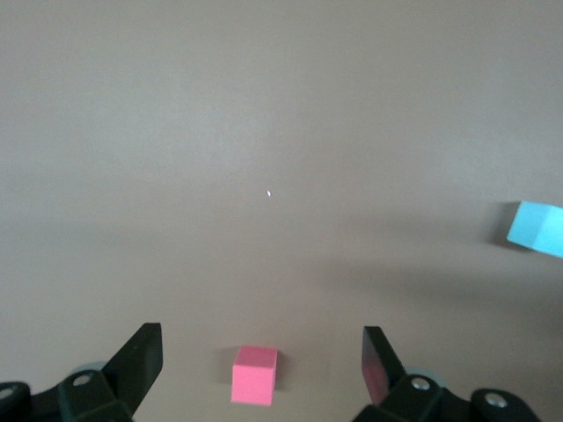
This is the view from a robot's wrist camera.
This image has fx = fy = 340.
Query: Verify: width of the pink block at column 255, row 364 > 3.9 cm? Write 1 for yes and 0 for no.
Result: 1
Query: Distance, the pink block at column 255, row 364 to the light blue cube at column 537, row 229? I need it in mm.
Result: 437 mm
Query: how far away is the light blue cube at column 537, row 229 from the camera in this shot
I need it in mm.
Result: 453 mm
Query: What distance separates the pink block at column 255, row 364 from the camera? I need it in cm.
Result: 50.9 cm
